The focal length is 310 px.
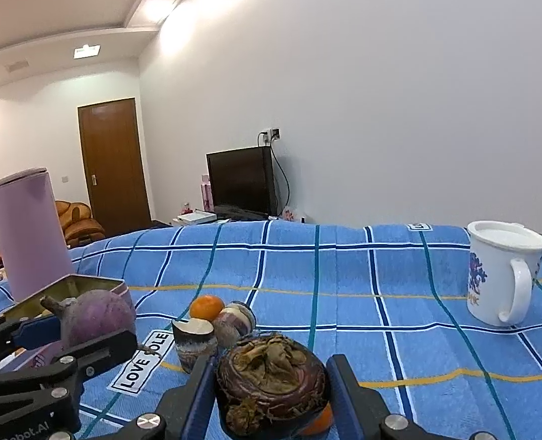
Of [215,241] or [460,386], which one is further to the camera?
[215,241]

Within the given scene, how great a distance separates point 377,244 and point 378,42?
4.244 feet

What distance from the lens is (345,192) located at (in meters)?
1.61

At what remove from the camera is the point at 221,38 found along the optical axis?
222.7 cm

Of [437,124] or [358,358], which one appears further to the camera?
[437,124]

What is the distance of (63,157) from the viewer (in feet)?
11.76

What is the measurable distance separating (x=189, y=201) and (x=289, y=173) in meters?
1.65

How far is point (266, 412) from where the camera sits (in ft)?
0.28

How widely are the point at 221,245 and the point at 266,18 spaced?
6.401 ft

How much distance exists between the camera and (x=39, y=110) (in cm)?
326.8

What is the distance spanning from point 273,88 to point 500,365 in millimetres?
1961

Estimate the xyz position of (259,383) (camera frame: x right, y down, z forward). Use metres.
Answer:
(-0.004, 0.054, 0.093)

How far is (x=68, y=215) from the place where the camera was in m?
3.30

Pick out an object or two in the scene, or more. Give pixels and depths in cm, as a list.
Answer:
- white mug (503, 273): 24.1 cm
- orange (206, 307): 31.3 cm

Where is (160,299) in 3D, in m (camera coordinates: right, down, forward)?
(-0.148, 0.102, 0.386)

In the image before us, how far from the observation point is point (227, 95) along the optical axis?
2.31m

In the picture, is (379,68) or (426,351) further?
(379,68)

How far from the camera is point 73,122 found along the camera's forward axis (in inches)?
142.32
